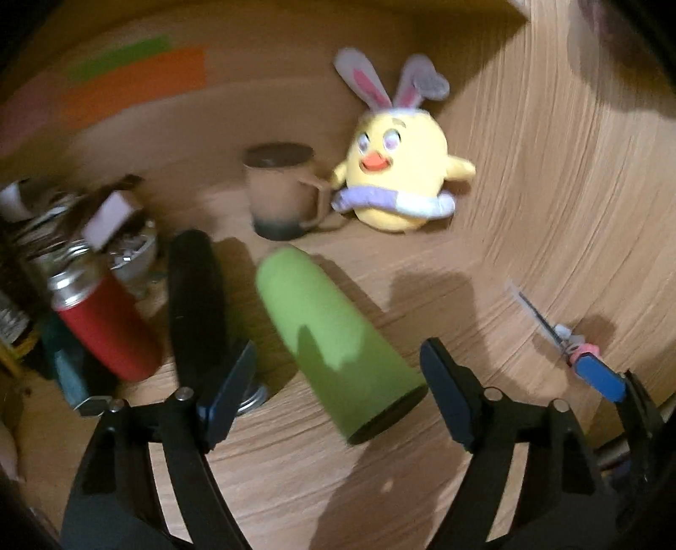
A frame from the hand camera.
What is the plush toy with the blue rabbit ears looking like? Its ears are white and pink, not blue.
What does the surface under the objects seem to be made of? Wood, or a wood-look material.
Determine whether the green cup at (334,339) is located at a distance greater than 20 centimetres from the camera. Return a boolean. False
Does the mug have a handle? Yes, it does.
